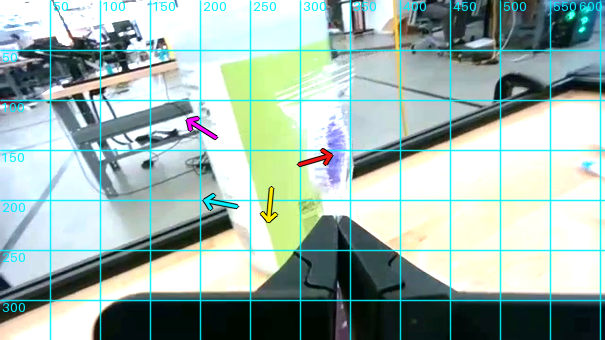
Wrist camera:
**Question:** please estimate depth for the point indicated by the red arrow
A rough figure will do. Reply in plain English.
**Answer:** 10 centimetres, roughly.

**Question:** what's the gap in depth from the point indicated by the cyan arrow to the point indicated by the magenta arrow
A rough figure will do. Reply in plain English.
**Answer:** The point indicated by the magenta arrow sits 70 centimetres further back.

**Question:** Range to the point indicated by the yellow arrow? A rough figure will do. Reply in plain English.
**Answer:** Roughly 23 centimetres.

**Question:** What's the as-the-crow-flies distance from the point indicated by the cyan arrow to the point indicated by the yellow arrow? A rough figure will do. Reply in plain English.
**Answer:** approx 197 centimetres

